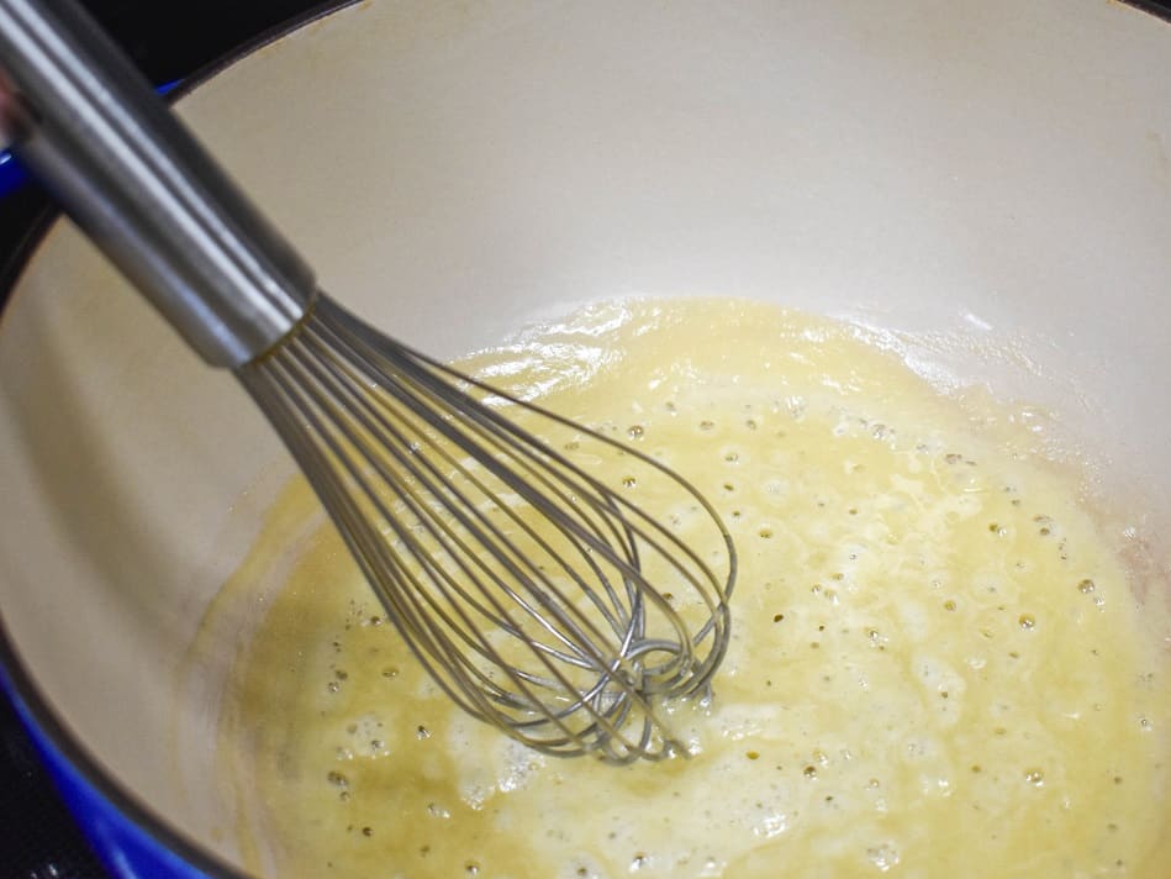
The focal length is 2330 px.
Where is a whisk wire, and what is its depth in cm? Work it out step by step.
Location: (501, 541)
Edge pixels: (279, 346), (679, 745)
Span in the image = √((679 − 279)² + (745 − 346)²) = 565 px
True span ≈ 11.5 cm
Distance from the camera = focal length × true span / span in the image = 2330 × 11.5 / 565 = 47.4 cm
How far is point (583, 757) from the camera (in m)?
0.474
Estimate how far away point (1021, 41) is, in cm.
51.2
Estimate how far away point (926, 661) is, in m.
0.492
